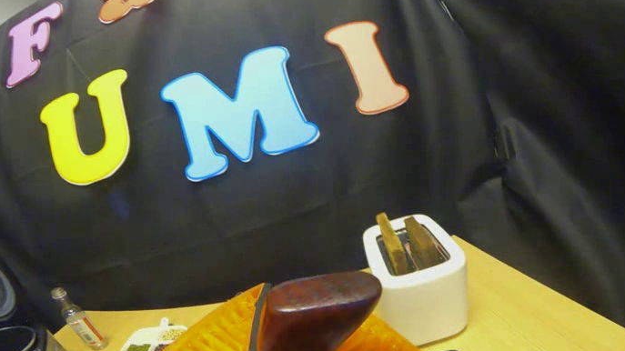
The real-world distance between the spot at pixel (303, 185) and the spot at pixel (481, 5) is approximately 0.788 m.
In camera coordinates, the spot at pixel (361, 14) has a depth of 0.764 m.
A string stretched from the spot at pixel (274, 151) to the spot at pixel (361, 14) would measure 0.559 m.
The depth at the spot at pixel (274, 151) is 0.729 m.
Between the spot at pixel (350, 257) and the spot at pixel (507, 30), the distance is 0.842 m.
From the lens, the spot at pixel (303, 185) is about 0.747 m away.
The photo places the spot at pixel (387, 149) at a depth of 0.784 m.
